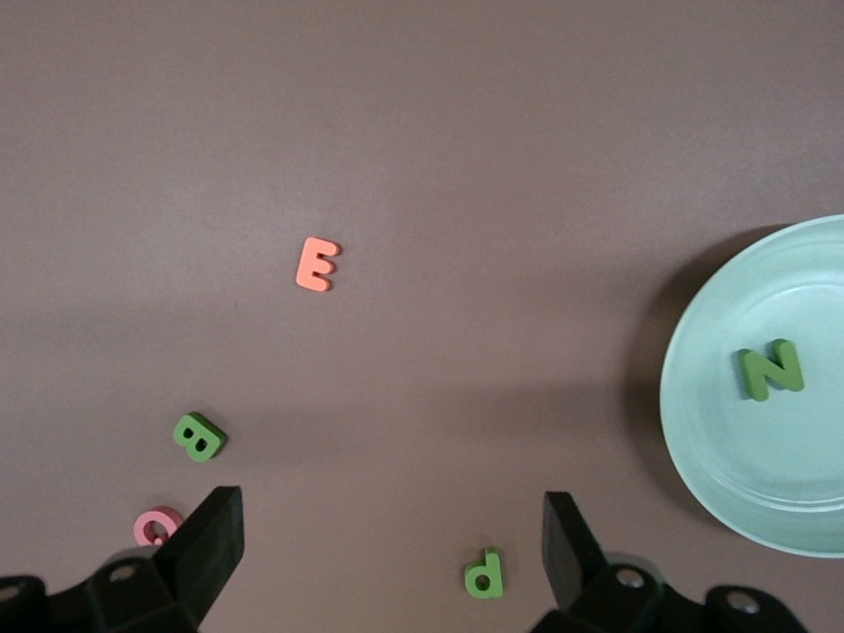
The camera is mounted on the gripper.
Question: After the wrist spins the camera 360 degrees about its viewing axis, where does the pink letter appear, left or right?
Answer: left

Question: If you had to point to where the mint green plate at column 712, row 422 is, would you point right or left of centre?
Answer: right

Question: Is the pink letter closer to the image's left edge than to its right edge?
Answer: yes

